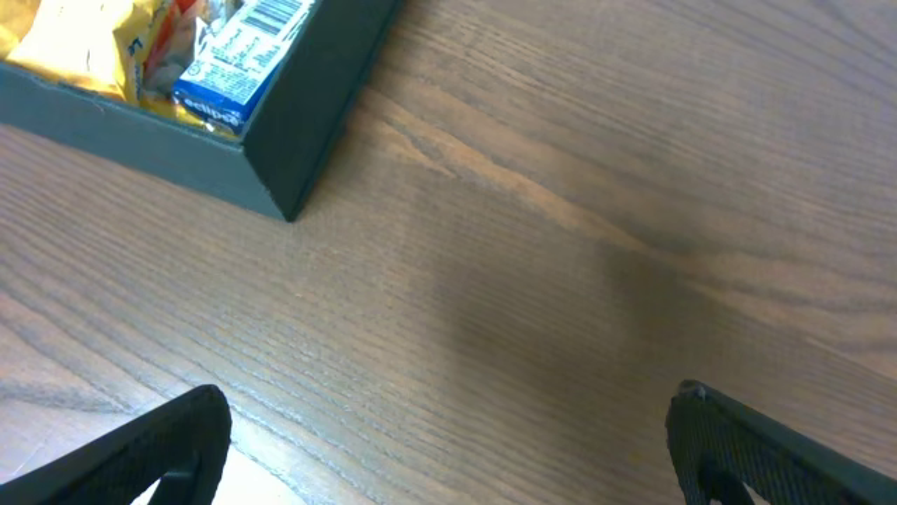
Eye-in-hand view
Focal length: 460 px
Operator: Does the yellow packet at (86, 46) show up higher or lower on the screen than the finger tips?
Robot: Higher.
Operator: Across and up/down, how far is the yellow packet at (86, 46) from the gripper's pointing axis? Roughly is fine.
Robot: Left by 15 cm, up by 7 cm.
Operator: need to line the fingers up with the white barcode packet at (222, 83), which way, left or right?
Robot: Left.
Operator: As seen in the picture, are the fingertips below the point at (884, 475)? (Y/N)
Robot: N.
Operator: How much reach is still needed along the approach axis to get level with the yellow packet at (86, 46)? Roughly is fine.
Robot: 13 cm.
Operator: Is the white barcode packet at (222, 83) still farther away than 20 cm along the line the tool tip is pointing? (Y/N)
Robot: N.
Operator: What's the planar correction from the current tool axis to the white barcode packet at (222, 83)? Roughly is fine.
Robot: Left by 9 cm, up by 6 cm.
